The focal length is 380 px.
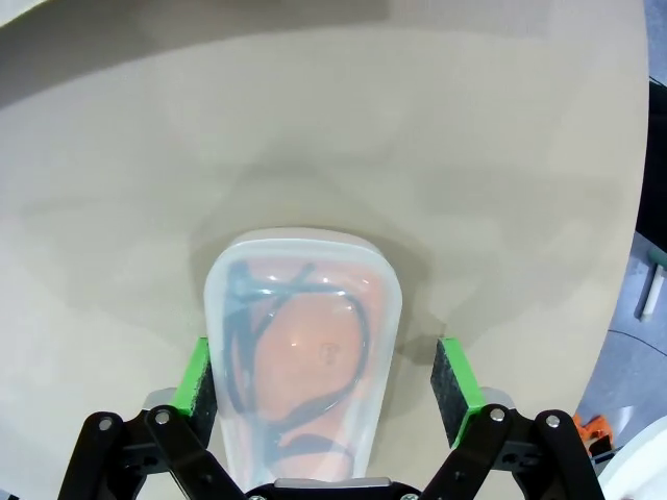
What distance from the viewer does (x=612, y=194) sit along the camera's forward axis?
12.3 cm

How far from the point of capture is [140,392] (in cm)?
15.8

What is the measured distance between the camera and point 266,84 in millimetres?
108

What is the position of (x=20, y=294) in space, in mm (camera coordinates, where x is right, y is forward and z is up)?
(-151, 136, -18)

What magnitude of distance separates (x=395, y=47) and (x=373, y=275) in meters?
0.072

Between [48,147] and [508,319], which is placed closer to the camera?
[48,147]

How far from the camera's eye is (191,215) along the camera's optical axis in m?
0.124

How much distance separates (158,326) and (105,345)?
3.4 centimetres

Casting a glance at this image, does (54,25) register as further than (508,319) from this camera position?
No

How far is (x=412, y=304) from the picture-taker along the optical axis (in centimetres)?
14.0

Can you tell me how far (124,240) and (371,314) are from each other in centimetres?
9.4

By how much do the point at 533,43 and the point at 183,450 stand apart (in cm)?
16.0

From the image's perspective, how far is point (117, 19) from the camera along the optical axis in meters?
0.094

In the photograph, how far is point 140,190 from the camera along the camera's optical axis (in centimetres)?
12.0

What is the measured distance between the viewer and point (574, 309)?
145mm

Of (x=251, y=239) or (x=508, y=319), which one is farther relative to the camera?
(x=508, y=319)

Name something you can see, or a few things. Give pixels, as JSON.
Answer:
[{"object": "pink glasses case", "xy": [302, 344]}]

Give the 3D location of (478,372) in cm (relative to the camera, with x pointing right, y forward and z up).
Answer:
(6.5, 15.6, -5.2)
